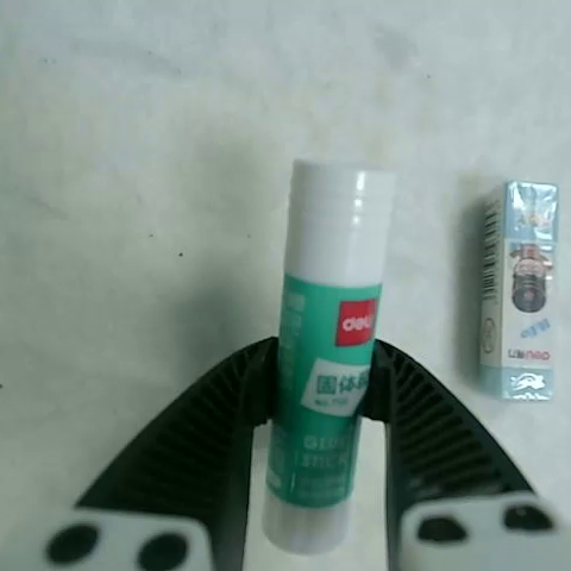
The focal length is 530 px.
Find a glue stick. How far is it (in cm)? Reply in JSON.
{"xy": [328, 357], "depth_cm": 11.4}
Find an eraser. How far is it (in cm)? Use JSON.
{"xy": [519, 293], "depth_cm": 14.5}
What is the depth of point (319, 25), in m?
0.162
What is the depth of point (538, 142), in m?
0.167
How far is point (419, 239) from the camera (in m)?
0.158
